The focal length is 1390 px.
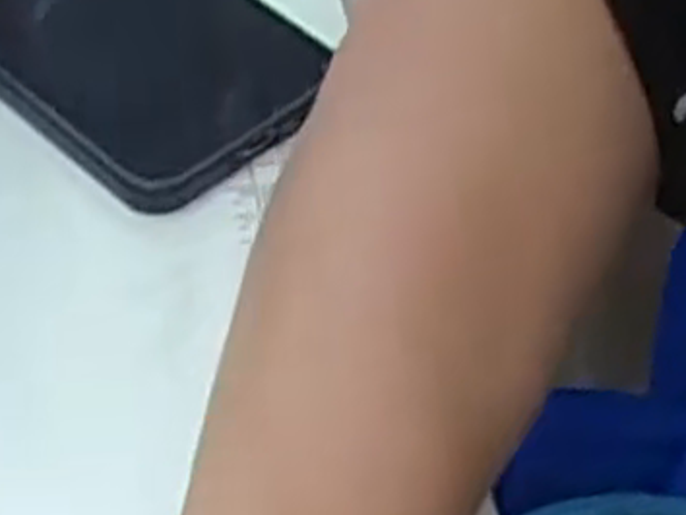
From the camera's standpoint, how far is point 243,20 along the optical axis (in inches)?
16.45

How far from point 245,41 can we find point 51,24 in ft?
0.19

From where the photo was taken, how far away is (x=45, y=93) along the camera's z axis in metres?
0.40

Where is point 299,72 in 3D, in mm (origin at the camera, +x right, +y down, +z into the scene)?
(-13, -55, 412)

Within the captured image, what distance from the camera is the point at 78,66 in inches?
16.10

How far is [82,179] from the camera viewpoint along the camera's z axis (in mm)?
385

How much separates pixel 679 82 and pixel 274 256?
104 millimetres

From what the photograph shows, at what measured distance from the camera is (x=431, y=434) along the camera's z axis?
28.3 centimetres

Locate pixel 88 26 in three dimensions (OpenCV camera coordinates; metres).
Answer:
(-0.077, -0.070, 0.414)

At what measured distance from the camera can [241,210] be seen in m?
0.38

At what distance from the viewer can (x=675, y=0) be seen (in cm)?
32.6

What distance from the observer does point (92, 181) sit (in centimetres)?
38.2

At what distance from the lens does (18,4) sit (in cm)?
41.9

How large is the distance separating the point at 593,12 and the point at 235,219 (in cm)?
10.9

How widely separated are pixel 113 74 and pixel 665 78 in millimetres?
162

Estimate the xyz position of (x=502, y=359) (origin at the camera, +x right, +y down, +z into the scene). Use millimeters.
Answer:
(34, 22, 304)
